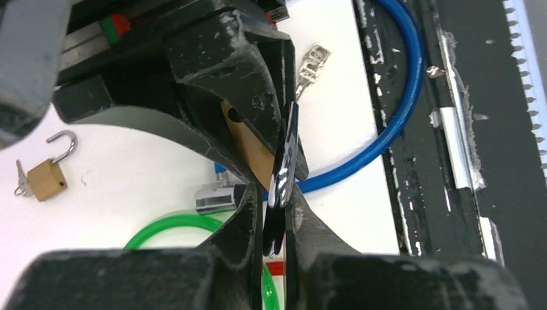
How far away does point <387, 249> sit from the point where this was shot? No need to be exact. -> 275 mm.
How far away does point <404, 165> sit from the point where this was shot? No need to be exact. -> 272 mm.
How far away does point <298, 30> sit from the point where this was shot? No need to be exact. -> 294 mm.
How far away does point <115, 231> sit from the point where this was shot? No need to be exact. -> 332 mm.
How far away does point <227, 53> sit from the point where this was shot? No need to be exact. -> 82 mm.
